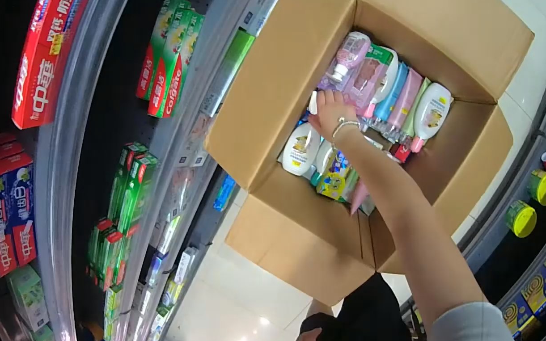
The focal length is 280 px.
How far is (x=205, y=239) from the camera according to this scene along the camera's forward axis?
132.7cm

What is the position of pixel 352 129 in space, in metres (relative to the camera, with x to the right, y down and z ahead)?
(0.146, -0.077, 0.491)

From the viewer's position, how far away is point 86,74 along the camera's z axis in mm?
237

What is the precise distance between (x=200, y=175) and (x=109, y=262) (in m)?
0.403

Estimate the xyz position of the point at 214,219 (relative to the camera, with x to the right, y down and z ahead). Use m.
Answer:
(-0.273, 0.230, 1.260)

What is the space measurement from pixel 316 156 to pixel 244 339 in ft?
18.549

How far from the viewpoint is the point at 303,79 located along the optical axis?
42.6 centimetres

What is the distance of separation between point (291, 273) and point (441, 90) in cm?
53.4

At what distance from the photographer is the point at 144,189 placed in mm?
548

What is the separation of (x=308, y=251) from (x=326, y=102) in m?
0.293

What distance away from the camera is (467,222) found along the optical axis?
3.583 ft

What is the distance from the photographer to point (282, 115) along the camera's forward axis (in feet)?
1.473

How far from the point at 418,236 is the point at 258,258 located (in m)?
0.376

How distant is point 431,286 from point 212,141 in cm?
45.7

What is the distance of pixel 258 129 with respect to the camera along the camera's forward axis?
46.5cm

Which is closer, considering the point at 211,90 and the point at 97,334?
the point at 211,90

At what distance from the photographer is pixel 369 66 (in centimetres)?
54.1

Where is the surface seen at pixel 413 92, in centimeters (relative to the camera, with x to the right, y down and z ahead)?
(33.0, -18.6, 56.9)

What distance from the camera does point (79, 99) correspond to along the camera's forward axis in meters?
0.247
